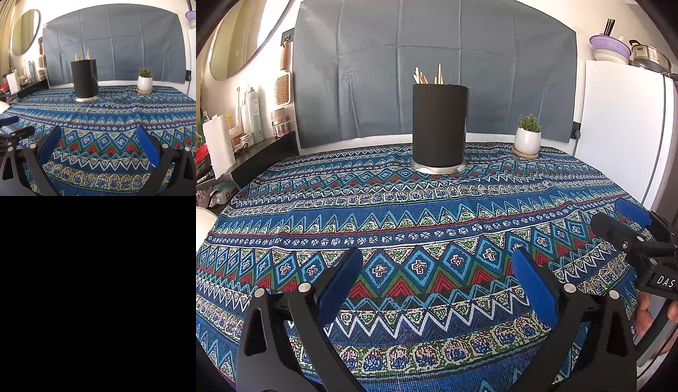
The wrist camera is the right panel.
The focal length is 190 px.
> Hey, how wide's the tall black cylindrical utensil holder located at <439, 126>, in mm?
96 mm
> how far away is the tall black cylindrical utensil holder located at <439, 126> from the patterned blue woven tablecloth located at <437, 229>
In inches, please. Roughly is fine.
7 in
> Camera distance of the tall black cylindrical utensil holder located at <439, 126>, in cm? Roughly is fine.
31 cm
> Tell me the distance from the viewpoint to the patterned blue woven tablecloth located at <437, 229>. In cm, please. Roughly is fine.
21 cm
